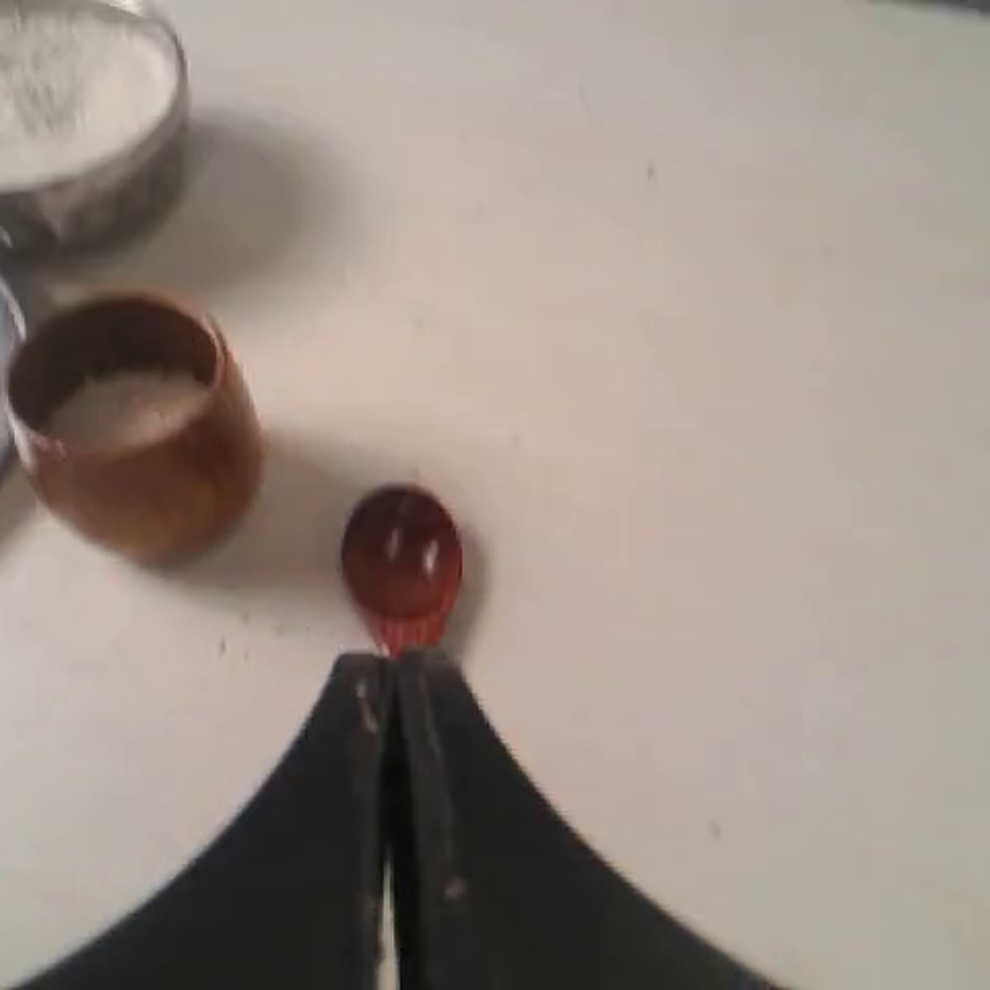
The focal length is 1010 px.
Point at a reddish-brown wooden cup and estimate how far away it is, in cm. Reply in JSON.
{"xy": [151, 500], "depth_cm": 30.9}
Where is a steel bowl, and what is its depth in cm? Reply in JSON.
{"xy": [83, 207], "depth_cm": 40.0}
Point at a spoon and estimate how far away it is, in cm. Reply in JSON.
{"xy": [399, 541], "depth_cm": 34.3}
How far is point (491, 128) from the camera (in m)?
0.49
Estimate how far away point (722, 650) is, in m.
0.34
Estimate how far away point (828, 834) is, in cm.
30.5
